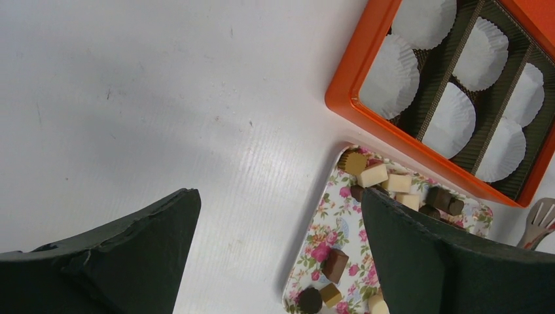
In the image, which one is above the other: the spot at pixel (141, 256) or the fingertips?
The fingertips.
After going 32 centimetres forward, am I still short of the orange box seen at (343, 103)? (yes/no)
No.
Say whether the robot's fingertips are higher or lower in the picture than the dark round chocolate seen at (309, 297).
Higher.
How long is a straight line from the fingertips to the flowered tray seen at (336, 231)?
About 22.4 centimetres.
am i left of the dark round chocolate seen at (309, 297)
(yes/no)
Yes.
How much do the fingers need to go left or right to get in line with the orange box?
Right 6.5 centimetres.
